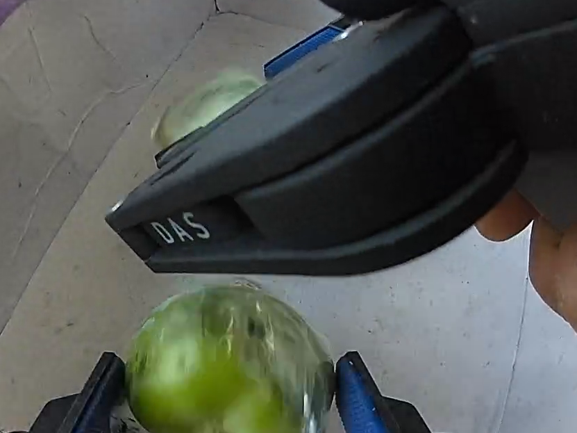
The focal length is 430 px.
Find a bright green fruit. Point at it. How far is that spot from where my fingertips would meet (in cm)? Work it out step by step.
Where the fingertips would meet: at (229, 367), depth ≈ 13.1 cm
Bright green fruit: at (222, 372), depth ≈ 9.1 cm
Forward = object depth - fingertip depth = 9.1 - 13.1 = -4.0 cm
Right of the fingertips ≈ -0.2 cm
Down from the fingertips ≈ -0.9 cm
Total distance = √(forward² + right² + down²) = √((-4.0)² + (-0.2)² + (-0.9)²) = 4.1 cm
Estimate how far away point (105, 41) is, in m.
0.179
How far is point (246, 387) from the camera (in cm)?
9.1
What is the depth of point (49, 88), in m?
0.158
